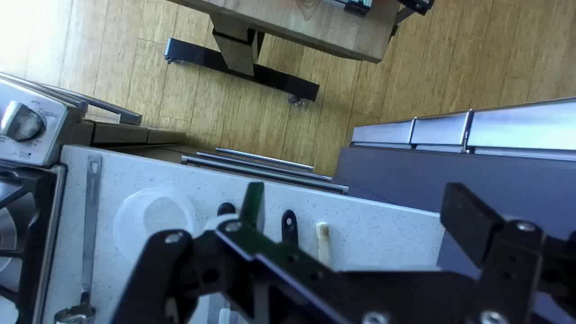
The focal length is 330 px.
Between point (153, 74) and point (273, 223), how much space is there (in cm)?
111.0

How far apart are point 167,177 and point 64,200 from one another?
169 millimetres

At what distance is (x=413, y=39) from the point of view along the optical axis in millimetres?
1513

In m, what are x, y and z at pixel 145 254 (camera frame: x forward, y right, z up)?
(0.102, -0.045, -0.028)

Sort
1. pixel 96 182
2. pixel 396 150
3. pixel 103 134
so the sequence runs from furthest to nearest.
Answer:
pixel 396 150, pixel 103 134, pixel 96 182

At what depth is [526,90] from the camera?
157.6 centimetres

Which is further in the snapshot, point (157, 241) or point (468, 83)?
point (468, 83)

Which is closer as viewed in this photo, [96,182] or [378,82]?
[96,182]

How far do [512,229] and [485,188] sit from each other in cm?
52.2

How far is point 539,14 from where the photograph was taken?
5.137ft

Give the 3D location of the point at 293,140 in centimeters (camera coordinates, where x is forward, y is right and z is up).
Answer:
(148.3, 1.2, 10.4)

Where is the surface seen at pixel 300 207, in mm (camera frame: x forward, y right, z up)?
(579, 17, -77)

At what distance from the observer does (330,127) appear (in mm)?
1506

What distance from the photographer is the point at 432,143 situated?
818 millimetres

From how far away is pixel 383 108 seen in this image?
60.17 inches

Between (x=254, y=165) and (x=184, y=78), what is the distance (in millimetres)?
816

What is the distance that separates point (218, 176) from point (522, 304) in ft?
1.702

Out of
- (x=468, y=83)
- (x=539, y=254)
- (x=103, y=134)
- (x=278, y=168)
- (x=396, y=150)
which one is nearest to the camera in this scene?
(x=539, y=254)

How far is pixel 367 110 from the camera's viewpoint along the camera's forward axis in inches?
59.90

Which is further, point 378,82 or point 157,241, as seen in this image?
point 378,82

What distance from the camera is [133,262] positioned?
0.555m

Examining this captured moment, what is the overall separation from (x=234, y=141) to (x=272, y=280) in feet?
4.535

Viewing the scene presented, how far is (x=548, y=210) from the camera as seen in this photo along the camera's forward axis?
44.8 centimetres
